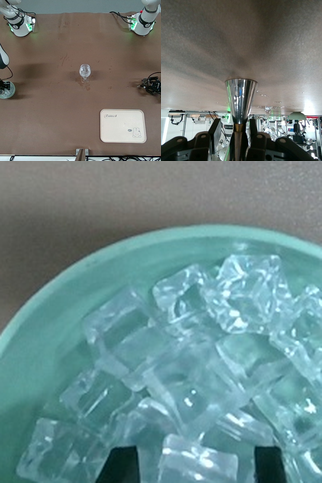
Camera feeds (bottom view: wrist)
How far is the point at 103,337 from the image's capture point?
173mm

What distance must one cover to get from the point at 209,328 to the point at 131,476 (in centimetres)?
4.7

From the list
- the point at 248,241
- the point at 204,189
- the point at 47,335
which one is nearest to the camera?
the point at 248,241

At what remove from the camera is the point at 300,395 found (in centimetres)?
17.0

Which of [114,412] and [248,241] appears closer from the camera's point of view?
[248,241]

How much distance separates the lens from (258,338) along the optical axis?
0.547 ft

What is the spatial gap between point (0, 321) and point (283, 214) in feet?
0.344

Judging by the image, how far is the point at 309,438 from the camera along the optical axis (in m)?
0.172

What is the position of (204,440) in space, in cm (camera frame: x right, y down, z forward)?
(1.4, 3.6, 17.5)

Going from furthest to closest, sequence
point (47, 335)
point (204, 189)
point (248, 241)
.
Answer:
point (204, 189) → point (47, 335) → point (248, 241)

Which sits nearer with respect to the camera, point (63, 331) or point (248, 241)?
point (248, 241)

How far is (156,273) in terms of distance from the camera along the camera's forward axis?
6.44 inches

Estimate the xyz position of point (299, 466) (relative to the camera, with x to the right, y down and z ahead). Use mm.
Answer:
(43, 45, 174)

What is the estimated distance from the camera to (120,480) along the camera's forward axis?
145 millimetres

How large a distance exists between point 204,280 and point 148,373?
34 millimetres

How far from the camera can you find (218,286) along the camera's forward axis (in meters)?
0.162

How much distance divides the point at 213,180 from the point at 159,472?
95 mm

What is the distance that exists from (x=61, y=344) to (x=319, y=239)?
0.090 m

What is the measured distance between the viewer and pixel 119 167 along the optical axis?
189mm

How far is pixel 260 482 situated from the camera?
0.138 metres

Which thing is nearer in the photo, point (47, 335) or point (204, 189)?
point (47, 335)

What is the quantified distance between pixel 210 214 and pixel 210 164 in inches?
0.65

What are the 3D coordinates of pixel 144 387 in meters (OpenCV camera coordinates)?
(-0.005, 0.020, 0.176)
